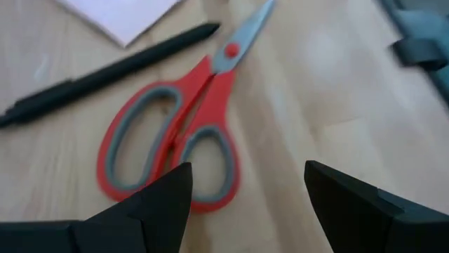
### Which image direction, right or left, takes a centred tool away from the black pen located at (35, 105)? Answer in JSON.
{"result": "right"}

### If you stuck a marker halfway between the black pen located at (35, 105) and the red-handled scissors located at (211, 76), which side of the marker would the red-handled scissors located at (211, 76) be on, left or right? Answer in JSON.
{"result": "right"}

